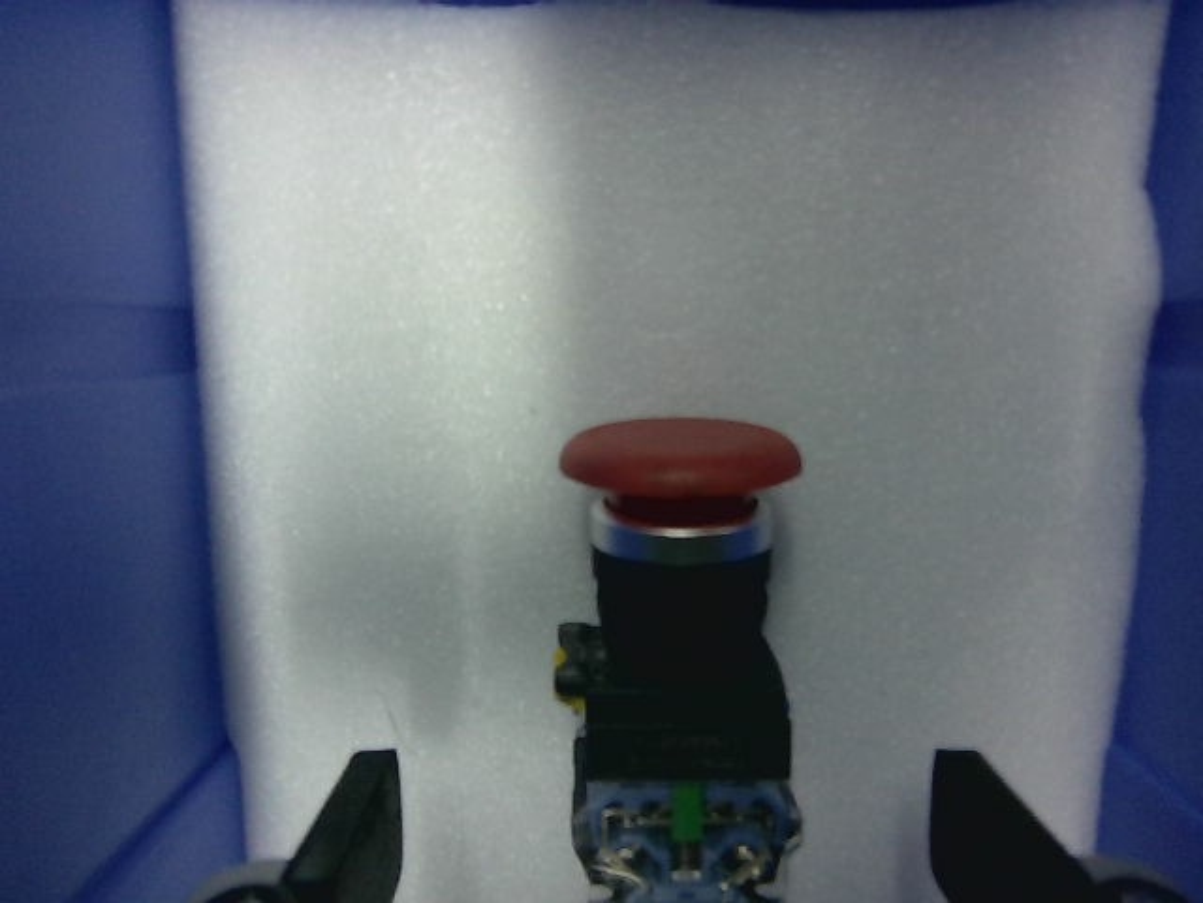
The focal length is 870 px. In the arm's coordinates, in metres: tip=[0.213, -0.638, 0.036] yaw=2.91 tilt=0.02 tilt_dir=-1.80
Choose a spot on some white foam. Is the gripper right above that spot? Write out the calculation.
White foam: pixel (491, 230)
Going straight down, the gripper lands at: (674, 767)
Offset right in the image ≈ -0.030 m
Offset up in the image ≈ 0.098 m
Image right, in the arm's axes = (cos(yaw), sin(yaw)) = (cos(2.91), sin(2.91)) = (-0.973, 0.230)
Image up, in the arm's axes = (-sin(yaw), cos(yaw)) = (-0.230, -0.973)
Move = offset right × image right + offset up × image up = -0.030 × (-0.973, 0.230) + 0.098 × (-0.230, -0.973) = (0.007, -0.102) m
Target = tip + move = (0.213, -0.638) + (0.007, -0.102) = (0.220, -0.740) m
Length of the move = √(0.007² + (-0.102)²) = 0.102 m
Lined up (within 0.02 m)? 0.102 ≥ 0.02, so no
